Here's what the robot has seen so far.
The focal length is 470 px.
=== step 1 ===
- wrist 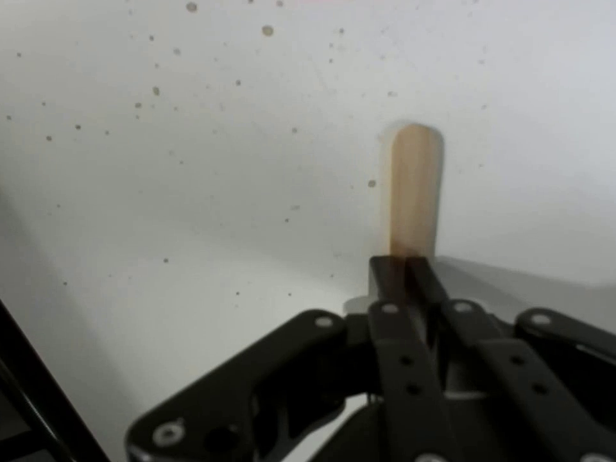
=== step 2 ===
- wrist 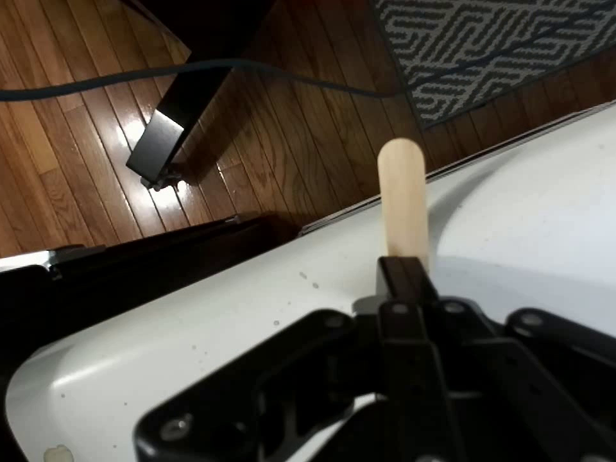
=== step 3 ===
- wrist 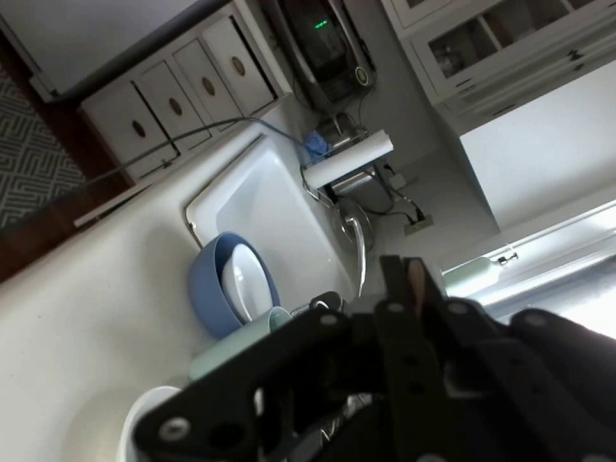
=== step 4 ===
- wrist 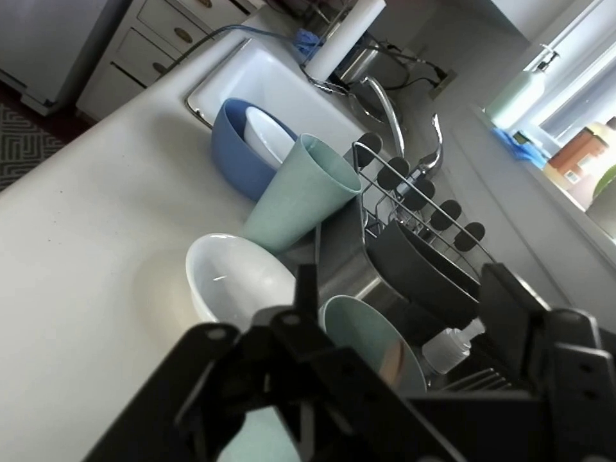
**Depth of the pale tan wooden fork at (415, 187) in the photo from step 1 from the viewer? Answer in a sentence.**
It's about 6.2 inches away.

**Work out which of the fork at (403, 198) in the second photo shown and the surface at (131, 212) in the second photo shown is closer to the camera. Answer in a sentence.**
The fork at (403, 198) in the second photo shown is closest.

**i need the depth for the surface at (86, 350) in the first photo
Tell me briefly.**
Roughly 7.2 inches.

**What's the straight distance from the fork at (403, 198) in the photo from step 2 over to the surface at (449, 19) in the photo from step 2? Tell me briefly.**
Approximately 41.4 inches.

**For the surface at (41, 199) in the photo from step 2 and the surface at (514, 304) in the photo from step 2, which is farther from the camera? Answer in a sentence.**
That would be the surface at (41, 199) in the photo from step 2.

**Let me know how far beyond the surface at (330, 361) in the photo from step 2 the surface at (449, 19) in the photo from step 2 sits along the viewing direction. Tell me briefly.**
37.1 inches more distance.

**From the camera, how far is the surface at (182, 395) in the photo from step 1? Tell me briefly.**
Estimated at 3.7 inches.

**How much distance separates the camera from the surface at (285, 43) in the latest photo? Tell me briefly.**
54.6 inches from the camera.

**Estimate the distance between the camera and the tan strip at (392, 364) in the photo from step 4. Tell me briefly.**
Roughly 12.2 inches.

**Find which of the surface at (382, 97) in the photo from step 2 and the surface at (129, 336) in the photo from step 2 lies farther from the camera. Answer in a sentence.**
The surface at (382, 97) in the photo from step 2 is deeper.

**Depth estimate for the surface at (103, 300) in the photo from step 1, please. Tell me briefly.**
Roughly 6.8 inches.

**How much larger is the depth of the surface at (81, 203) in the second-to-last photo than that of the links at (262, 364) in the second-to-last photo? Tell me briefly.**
Estimated 65.7 inches.

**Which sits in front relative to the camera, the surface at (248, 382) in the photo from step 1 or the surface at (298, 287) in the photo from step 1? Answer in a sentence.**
I'd say the surface at (248, 382) in the photo from step 1.

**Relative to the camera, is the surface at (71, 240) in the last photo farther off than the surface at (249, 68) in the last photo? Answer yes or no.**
No

